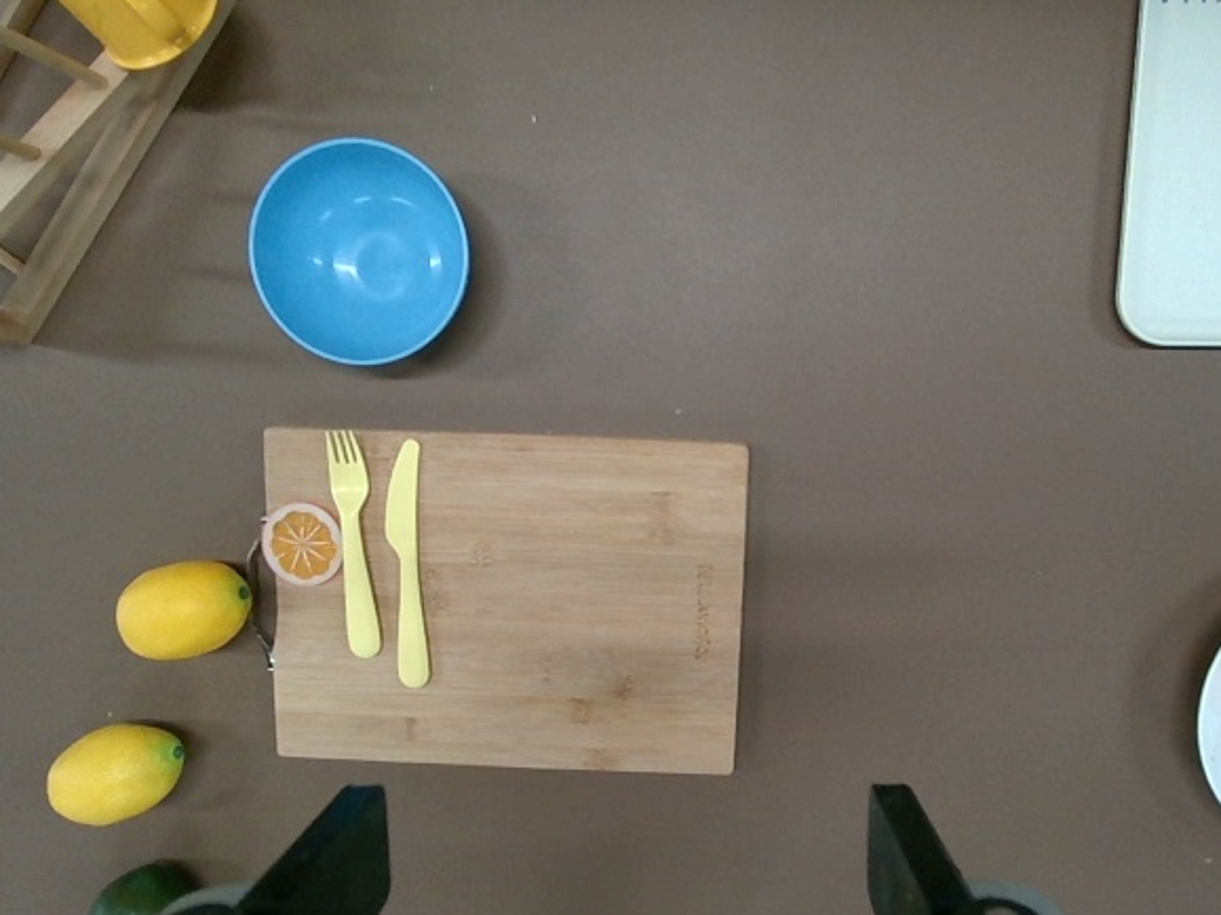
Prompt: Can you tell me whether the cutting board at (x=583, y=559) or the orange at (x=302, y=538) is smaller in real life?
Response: the orange

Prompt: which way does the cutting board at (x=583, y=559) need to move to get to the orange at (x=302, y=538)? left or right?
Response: left

